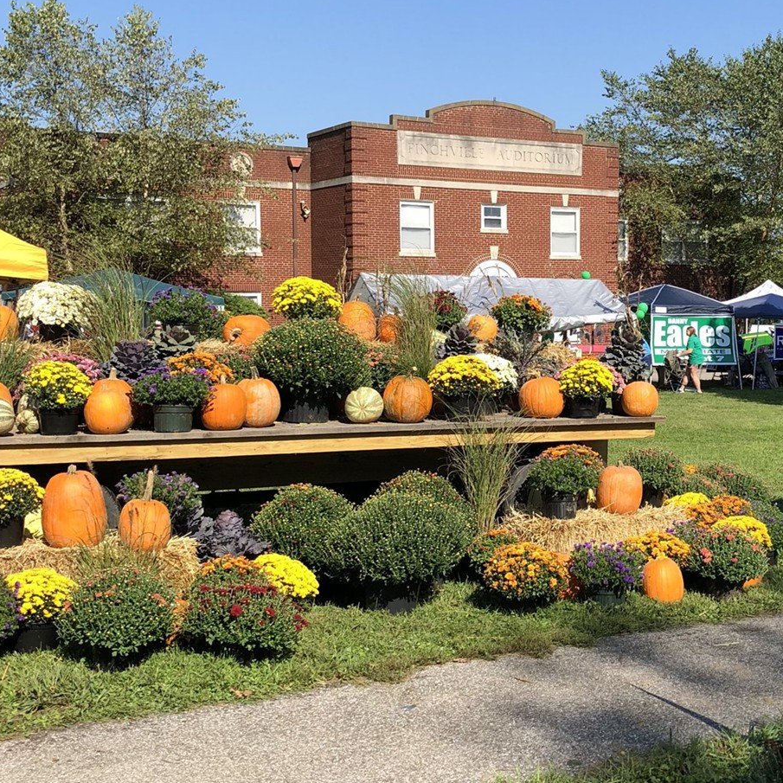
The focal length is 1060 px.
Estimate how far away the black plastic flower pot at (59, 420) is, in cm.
674.6
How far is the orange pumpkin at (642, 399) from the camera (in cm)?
827.3
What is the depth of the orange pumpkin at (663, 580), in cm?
655.9
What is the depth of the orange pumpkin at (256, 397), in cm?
722.9
